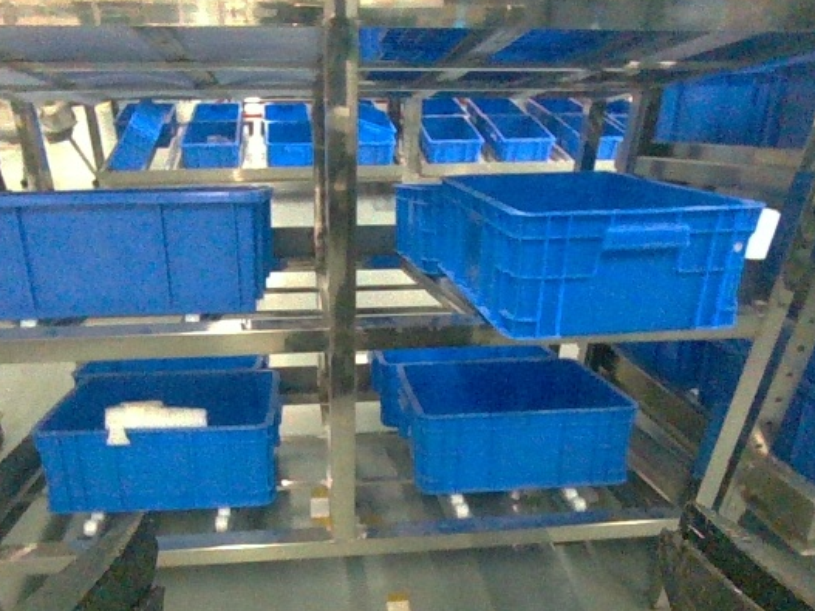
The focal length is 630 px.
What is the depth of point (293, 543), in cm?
110.9
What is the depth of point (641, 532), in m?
1.174
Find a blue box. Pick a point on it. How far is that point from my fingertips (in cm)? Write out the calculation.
Where the fingertips would meet: at (418, 521), depth ≈ 10.0 cm
Blue box: at (497, 426), depth ≈ 116.8 cm
Ahead = object depth - fingertip depth = 116.8 - 10.0 = 106.8 cm
Right of the fingertips ≈ 23.9 cm
Down from the fingertips ≈ 6.3 cm
Total distance = √(ahead² + right² + down²) = √(106.8² + 23.9² + 6.3²) = 109.6 cm
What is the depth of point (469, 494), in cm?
130.7
